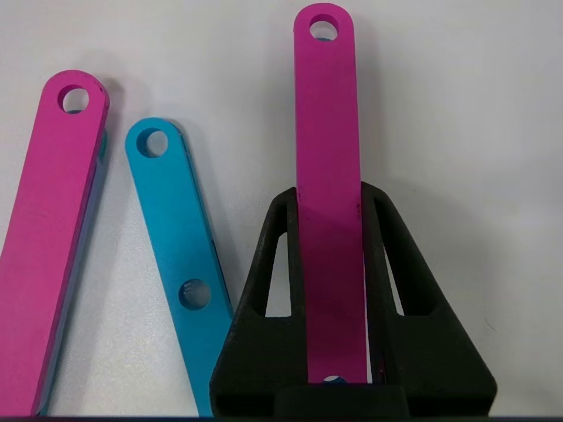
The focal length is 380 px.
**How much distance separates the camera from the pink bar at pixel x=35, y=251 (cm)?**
11.7 cm

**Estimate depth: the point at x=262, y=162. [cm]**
13.3 cm

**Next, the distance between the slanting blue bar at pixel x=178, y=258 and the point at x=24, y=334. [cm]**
4.9 cm

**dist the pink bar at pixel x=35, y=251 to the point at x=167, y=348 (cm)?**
5.0 cm

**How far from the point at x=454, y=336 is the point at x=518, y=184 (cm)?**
8.2 cm

